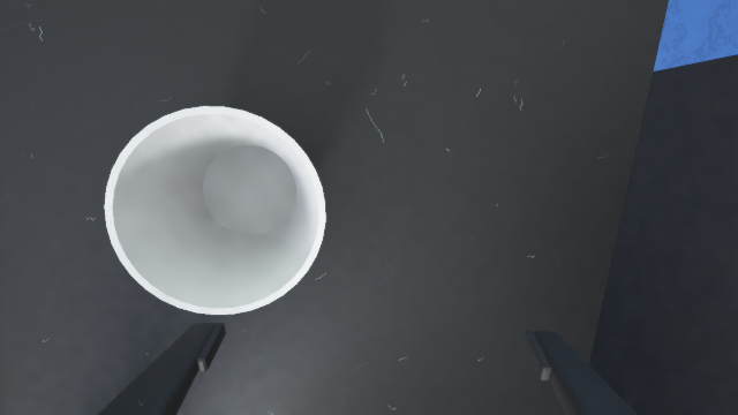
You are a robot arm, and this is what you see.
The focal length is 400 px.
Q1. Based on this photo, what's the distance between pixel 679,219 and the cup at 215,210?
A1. approx 22.2 inches

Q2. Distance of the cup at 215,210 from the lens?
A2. Close to 9.9 inches.

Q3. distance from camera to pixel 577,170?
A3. It's 11.1 inches away.

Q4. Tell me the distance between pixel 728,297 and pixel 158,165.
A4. The distance is about 22.8 inches.

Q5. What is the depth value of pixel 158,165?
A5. 7.4 inches.

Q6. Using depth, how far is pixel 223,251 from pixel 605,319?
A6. About 24.4 inches, straight-line.

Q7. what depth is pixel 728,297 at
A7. 17.7 inches, roughly.

